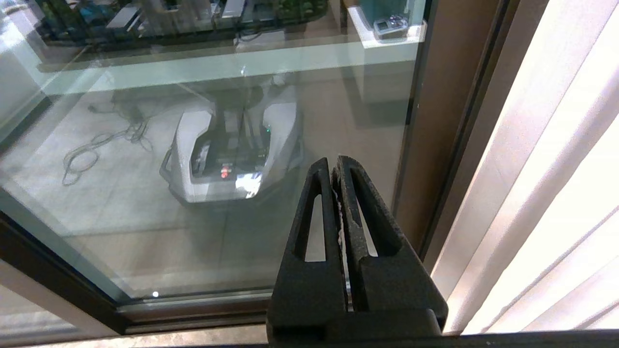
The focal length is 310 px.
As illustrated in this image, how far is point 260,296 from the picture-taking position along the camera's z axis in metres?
1.058

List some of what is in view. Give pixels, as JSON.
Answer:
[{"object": "pale curtain", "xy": [546, 169]}]

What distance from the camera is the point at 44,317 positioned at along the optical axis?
1.037m
